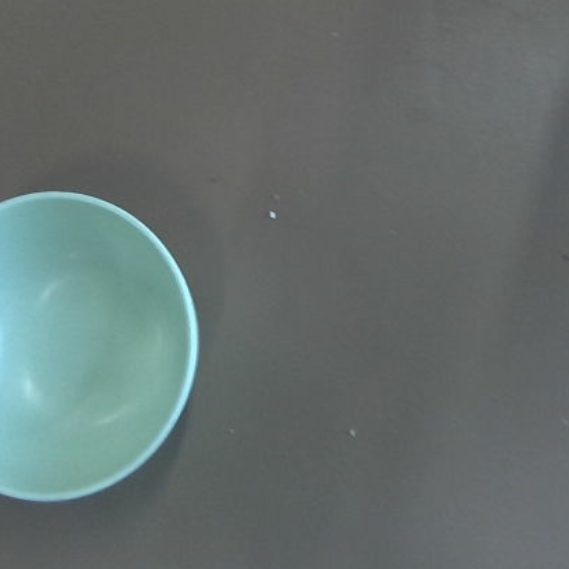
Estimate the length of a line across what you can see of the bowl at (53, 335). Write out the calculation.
Physical size: about 13.8 cm
Edge pixels: (51, 193), (51, 500)
Apparent size = 500 - 193 = 307 px
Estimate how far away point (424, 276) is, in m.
0.322
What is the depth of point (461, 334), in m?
0.317
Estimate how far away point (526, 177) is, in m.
0.321
